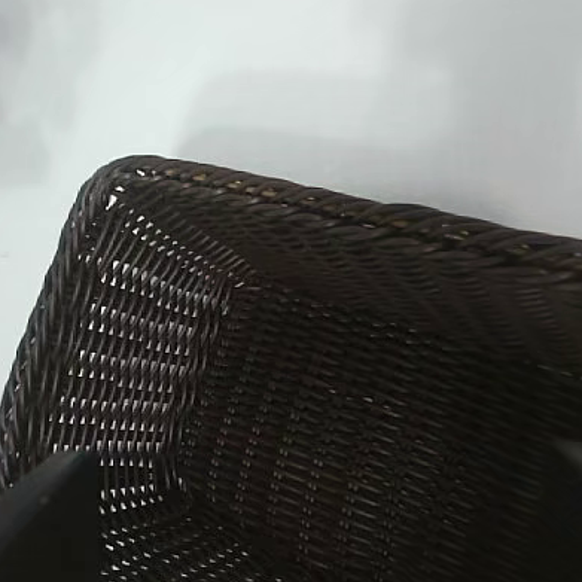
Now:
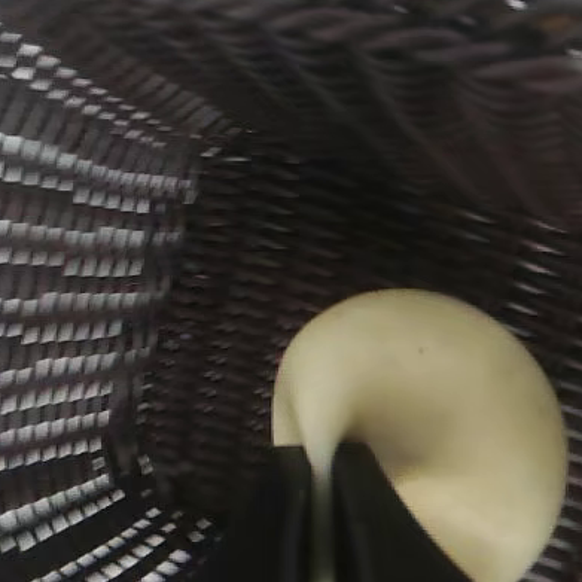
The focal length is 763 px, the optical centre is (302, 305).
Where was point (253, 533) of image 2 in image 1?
on the gripper
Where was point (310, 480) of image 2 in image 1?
on the gripper
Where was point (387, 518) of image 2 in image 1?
on the gripper
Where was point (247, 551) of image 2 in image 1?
on the gripper
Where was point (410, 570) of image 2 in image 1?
on the gripper
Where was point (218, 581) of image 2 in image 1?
on the gripper
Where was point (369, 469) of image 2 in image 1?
on the gripper
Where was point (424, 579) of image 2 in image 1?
on the gripper
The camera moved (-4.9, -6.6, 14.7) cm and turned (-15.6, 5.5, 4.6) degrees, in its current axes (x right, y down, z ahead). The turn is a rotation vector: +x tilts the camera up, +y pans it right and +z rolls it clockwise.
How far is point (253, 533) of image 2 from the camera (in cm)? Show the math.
Same point in image 1: it moves with the camera, so can't triangulate
Depth by eye ≈ 9.1 cm
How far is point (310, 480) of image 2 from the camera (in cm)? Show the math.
Same point in image 1: it moves with the camera, so can't triangulate
Depth by eye ≈ 10.6 cm
